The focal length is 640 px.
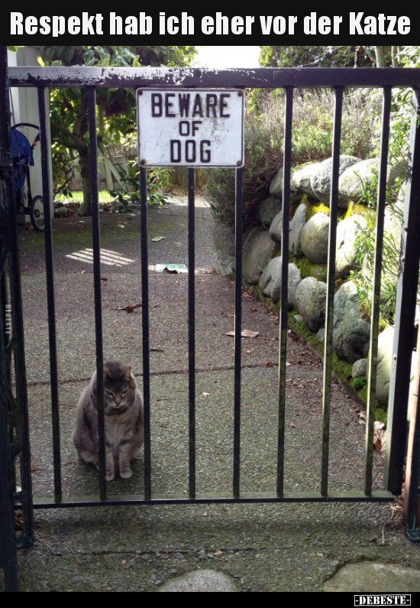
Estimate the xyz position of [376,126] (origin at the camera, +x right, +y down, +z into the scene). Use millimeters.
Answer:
(1527, -1622, 5836)

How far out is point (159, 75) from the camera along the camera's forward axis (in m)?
2.36

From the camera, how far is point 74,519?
2.72 meters

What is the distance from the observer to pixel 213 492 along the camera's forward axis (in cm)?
289

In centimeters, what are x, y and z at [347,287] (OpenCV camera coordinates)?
(94, -12, 439)

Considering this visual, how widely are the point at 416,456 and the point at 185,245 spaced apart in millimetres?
7223

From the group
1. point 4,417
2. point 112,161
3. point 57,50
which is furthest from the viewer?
point 112,161

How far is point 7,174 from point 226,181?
16.0ft

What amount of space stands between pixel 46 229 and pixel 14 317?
366 mm

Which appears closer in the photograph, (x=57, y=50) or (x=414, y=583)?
(x=414, y=583)

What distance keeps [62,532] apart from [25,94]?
9.04m

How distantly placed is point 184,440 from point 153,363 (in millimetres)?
1355

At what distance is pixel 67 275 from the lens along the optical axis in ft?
24.9

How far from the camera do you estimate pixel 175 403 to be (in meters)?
4.02

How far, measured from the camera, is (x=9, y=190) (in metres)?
2.19

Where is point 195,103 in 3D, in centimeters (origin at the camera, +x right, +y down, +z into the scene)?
(-6, -75, 240)

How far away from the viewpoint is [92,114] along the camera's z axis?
8.04 feet

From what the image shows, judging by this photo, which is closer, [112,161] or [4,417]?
[4,417]

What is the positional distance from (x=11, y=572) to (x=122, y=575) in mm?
406

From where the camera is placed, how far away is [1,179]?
2.13 m

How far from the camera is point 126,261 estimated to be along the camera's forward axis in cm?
852

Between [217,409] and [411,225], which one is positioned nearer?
[411,225]

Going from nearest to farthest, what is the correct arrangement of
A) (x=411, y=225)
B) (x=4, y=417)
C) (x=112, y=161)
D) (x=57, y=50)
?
(x=4, y=417), (x=411, y=225), (x=57, y=50), (x=112, y=161)
